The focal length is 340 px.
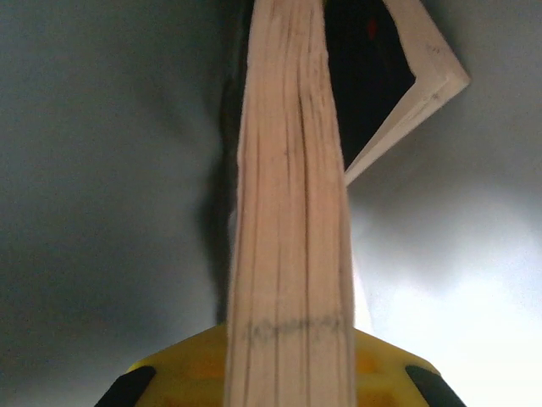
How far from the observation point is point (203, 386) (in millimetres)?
59

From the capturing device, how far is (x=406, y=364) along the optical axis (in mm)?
62

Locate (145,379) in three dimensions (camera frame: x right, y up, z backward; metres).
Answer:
(-0.022, -0.031, -0.059)

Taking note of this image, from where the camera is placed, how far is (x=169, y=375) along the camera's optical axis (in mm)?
61

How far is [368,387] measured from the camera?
5.8 centimetres

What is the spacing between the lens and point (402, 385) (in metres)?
0.057

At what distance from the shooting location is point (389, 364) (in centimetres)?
6.4

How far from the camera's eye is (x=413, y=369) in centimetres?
6.2

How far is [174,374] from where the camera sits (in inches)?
2.41

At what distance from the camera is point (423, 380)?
58mm
